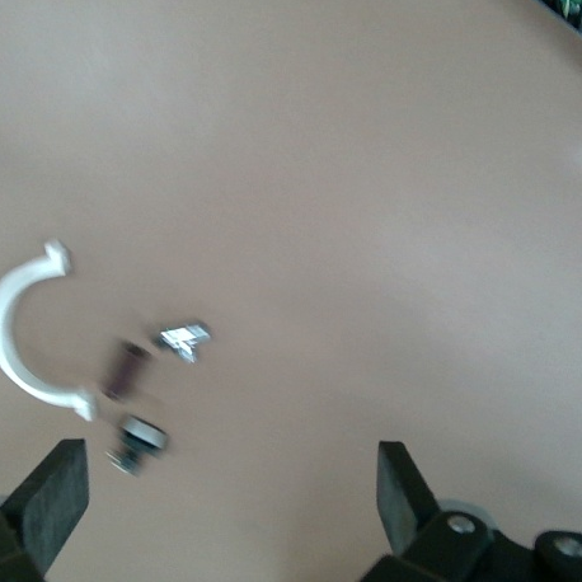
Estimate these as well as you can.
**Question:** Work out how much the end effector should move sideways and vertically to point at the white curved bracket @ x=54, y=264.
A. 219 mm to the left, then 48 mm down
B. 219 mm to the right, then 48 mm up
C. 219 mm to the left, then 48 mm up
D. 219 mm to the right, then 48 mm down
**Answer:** C. 219 mm to the left, then 48 mm up

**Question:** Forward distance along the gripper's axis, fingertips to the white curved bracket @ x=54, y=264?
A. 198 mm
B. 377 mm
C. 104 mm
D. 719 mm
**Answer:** B. 377 mm

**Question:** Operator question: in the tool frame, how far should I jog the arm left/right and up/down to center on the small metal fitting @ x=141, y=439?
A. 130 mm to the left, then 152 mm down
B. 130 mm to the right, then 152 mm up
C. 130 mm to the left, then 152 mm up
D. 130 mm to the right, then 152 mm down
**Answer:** A. 130 mm to the left, then 152 mm down

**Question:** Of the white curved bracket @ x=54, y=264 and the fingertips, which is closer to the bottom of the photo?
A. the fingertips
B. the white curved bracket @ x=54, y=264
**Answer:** A. the fingertips

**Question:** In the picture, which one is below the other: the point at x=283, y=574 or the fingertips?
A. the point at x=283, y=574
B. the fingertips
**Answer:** A. the point at x=283, y=574

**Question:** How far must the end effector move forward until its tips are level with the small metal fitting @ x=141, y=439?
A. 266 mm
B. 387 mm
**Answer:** B. 387 mm

